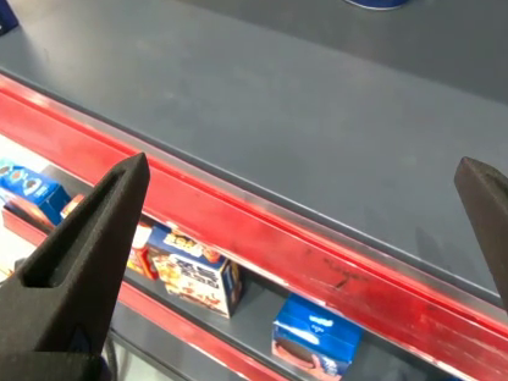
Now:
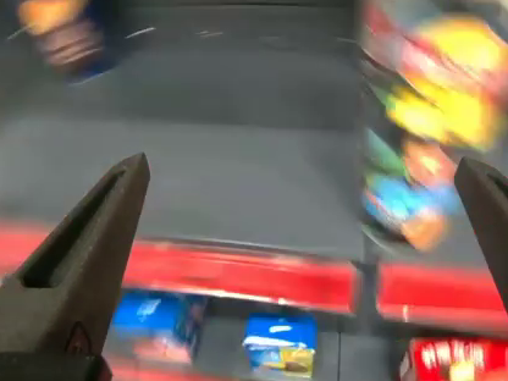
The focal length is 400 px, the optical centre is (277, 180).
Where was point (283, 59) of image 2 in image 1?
out of view
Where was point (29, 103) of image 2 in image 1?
[265, 15]
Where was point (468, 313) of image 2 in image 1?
out of view
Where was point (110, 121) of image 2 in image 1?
[381, 72]
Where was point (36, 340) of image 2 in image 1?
on the gripper
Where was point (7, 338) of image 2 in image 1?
on the gripper
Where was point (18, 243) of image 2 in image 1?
[254, 214]
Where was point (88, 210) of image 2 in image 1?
on the gripper
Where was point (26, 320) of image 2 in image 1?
on the gripper
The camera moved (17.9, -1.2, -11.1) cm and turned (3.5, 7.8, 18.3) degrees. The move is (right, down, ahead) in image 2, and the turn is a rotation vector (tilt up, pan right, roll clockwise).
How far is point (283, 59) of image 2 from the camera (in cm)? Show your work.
Same point in image 1: out of view, so can't triangulate
Depth by eye ≈ 44.7 cm
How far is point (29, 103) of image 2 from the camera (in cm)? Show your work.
Same point in image 1: (265, 15)
Lens distortion: small
With the camera's turn undone = (265, 15) rotated by (-3.5, -7.8, -18.3) degrees = (164, 60)
Parallax in x = 164 − 29 = 135 px
Pixels from centre = 164 − 277 = -113 px
Depth = (focal length × move right − pixels from centre × move ahead) ÷ parallax = (400 × 17.9 − (-113) × (-11.1)) ÷ 135 = (7160 − 1254.3) ÷ 135 = 5905.7 ÷ 135 = 43.7 cm
